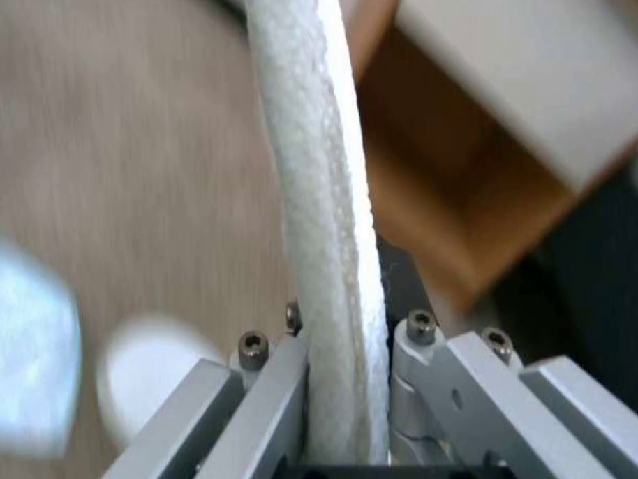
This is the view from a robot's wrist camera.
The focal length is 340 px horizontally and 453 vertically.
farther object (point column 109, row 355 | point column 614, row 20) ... point column 614, row 20
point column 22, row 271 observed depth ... 285mm
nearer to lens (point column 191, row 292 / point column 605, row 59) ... point column 191, row 292
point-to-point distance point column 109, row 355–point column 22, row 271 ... 88mm
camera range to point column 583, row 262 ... 569mm
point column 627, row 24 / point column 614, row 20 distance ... 16mm
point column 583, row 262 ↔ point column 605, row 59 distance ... 255mm
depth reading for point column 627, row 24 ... 413mm
